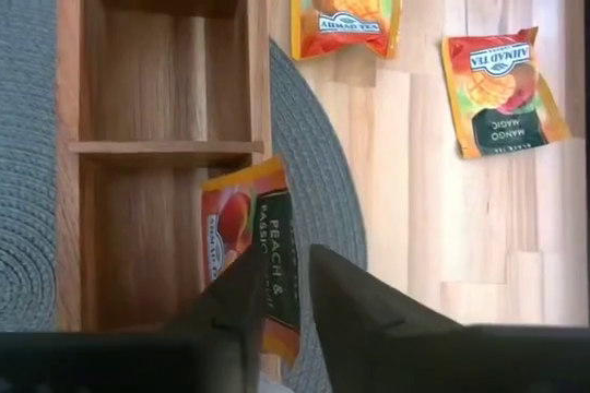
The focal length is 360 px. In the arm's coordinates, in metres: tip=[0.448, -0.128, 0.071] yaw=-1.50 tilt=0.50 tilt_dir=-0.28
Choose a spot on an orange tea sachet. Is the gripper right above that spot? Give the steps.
Orange tea sachet: at (250, 246)
Spot straight below the gripper: (291, 258)
Error right in the image ≈ -0.014 m
Error up in the image ≈ 0.004 m
Image right, in the arm's axes = (cos(yaw), sin(yaw)) = (cos(-1.50), sin(-1.50)) = (0.071, -0.997)
Image up, in the arm's axes = (-sin(yaw), cos(yaw)) = (0.997, 0.071)
Move = error right × image right + error up × image up = -0.014 × (0.071, -0.997) + 0.004 × (0.997, 0.071) = (0.003, 0.014) m
Goal = tip + move = (0.448, -0.128) + (0.003, 0.014) = (0.451, -0.114) m
Distance to move = √(0.003² + 0.014²) = 0.014 m
Lined up (within 0.02 m)? 0.014 < 0.02, so yes
